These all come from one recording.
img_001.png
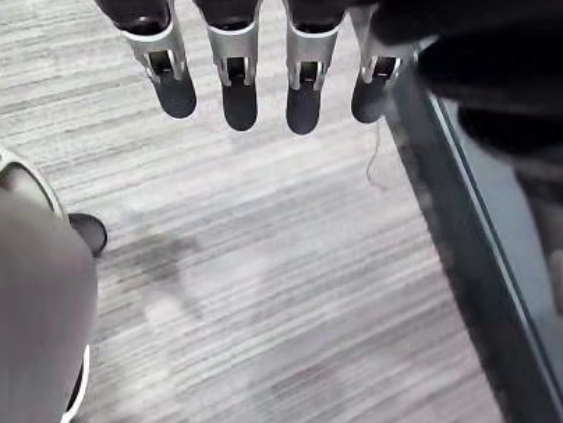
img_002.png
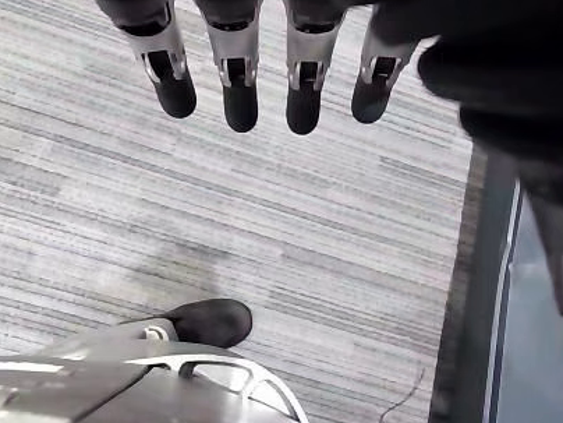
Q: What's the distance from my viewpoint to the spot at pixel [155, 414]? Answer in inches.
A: 5.9
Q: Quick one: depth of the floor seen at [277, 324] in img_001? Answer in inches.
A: 23.4
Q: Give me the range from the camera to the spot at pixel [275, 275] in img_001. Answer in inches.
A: 23.9
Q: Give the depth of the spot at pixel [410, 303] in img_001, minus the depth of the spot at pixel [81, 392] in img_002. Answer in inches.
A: 19.2
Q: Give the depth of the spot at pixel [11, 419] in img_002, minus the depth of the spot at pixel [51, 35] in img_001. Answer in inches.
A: -17.3
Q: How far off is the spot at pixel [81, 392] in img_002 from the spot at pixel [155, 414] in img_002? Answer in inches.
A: 1.2
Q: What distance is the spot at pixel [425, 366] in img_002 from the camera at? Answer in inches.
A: 23.1
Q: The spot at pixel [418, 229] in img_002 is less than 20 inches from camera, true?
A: no
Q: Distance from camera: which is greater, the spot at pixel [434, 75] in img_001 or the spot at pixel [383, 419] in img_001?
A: spot at pixel [383, 419] in img_001
